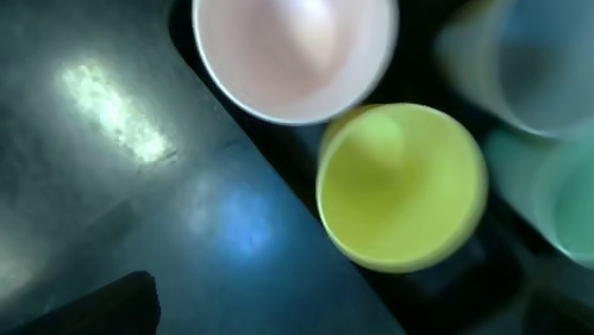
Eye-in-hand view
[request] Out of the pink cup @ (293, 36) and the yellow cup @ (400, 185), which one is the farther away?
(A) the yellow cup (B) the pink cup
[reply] B
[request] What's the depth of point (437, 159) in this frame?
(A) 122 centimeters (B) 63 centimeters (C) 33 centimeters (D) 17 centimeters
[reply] D
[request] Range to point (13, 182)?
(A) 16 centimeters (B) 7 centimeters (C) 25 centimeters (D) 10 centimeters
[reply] C
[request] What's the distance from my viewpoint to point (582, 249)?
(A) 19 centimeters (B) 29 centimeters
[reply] A
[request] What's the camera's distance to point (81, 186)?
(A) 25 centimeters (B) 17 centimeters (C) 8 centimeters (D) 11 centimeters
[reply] A
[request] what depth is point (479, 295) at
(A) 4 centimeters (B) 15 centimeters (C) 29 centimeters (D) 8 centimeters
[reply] C
